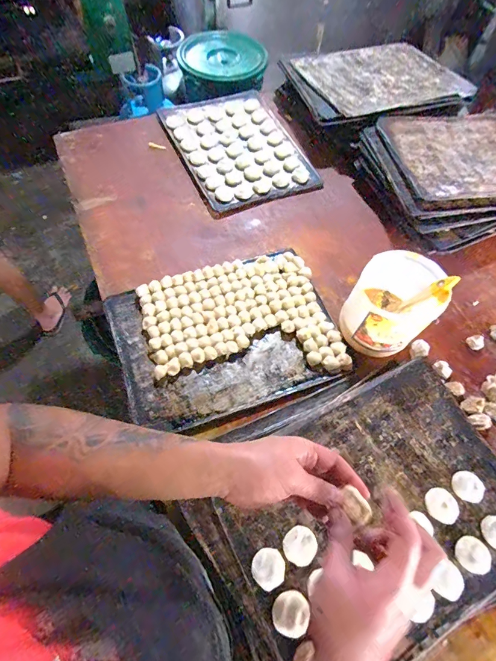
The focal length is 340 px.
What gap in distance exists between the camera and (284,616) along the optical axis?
0.447 metres

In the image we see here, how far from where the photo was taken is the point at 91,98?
2.285 meters

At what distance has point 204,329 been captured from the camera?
696mm

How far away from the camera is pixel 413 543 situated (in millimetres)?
318

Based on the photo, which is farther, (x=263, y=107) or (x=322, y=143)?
(x=263, y=107)

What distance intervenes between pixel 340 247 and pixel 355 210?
0.116 metres

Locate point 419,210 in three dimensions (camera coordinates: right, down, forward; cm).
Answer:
(39.1, -27.3, 79.0)

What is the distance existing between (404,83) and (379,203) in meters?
0.477

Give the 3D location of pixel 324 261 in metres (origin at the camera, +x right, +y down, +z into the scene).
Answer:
(0.185, -0.167, 0.836)

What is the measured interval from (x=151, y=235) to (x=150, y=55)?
1.615 metres

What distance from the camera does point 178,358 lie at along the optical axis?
2.172 feet

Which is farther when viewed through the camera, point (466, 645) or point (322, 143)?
point (322, 143)

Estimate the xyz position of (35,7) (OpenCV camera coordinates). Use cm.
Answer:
(-91.6, -139.0, 147.4)

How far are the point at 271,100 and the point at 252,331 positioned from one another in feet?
2.667

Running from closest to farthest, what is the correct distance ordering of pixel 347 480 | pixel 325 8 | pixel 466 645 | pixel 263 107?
pixel 347 480 → pixel 466 645 → pixel 263 107 → pixel 325 8

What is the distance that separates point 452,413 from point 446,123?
827 millimetres

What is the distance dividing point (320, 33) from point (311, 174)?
174.8cm

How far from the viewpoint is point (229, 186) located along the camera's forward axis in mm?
906

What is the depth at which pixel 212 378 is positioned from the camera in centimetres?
65.9

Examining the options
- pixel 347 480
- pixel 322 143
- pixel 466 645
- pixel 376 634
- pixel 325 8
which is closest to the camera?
pixel 376 634

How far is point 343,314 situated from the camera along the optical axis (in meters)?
0.707

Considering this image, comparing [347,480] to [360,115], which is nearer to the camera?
[347,480]

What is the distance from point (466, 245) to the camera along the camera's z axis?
31.94 inches
